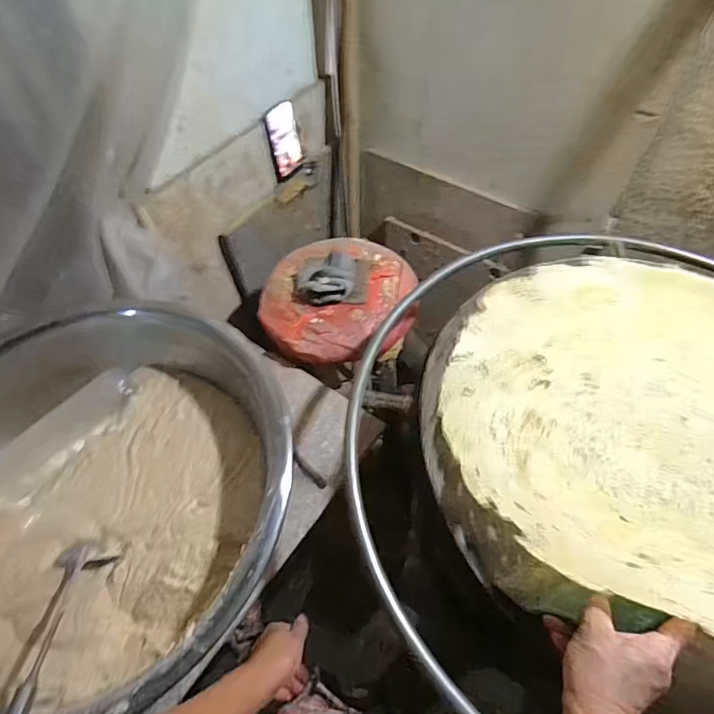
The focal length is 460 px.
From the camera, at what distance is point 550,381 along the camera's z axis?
632 mm

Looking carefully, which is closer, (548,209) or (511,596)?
(511,596)

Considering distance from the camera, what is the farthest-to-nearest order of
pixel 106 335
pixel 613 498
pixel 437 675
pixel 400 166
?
pixel 400 166 > pixel 106 335 > pixel 613 498 > pixel 437 675

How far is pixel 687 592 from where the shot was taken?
406 millimetres

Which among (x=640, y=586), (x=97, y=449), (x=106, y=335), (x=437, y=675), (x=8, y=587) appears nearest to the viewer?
(x=640, y=586)

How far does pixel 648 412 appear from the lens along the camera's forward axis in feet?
1.999

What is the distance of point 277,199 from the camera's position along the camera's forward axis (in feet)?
3.606

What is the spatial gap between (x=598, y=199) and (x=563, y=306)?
0.360 meters

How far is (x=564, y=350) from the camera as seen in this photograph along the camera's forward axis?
660 millimetres

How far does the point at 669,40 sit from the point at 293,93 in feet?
2.424

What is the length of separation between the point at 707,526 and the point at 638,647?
0.230m

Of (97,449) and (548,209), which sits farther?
(548,209)

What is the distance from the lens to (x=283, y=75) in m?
1.036

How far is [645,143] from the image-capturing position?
0.789 metres

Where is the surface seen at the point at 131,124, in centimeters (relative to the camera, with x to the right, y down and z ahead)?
(-37.0, -38.2, 75.3)

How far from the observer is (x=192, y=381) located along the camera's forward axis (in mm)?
840

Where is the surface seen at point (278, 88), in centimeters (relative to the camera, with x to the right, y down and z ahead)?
(-17.8, -61.0, 104.4)

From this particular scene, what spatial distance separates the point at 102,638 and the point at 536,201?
45.11 inches

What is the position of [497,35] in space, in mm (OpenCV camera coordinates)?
(276, -631, 902)

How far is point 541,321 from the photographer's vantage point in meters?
0.691

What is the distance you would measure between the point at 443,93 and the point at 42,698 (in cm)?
125.6

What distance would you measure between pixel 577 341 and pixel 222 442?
58.2 centimetres

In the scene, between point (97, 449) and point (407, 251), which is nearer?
point (97, 449)
